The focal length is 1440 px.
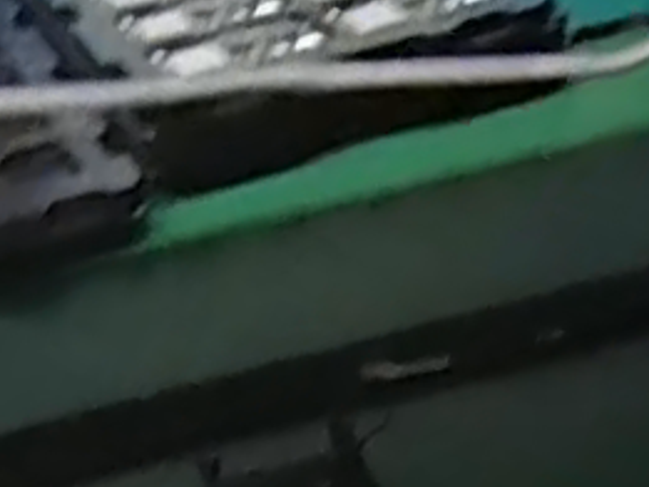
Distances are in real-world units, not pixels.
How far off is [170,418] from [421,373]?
143 mm

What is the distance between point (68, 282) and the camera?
0.94m

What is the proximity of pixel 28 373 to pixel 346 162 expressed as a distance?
258mm

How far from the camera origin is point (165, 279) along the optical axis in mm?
974

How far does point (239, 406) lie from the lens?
0.81 m

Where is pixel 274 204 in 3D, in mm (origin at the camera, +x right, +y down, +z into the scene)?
(-34, -26, 975)

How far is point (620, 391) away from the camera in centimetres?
83.6

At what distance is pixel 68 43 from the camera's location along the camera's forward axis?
1.11m

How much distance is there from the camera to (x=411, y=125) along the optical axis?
1.03 metres

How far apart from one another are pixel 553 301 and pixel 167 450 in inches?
9.22

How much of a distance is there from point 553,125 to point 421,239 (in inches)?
4.78

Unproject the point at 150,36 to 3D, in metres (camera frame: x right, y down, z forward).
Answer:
(-0.132, -0.157, 1.096)

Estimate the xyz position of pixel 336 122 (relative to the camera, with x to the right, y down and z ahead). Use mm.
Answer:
(8, -85, 1033)

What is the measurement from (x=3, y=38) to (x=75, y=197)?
307 mm

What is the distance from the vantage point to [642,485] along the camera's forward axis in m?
0.86

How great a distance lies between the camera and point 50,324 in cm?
94.6

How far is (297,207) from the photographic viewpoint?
980 mm

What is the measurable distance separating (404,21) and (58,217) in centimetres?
30.2
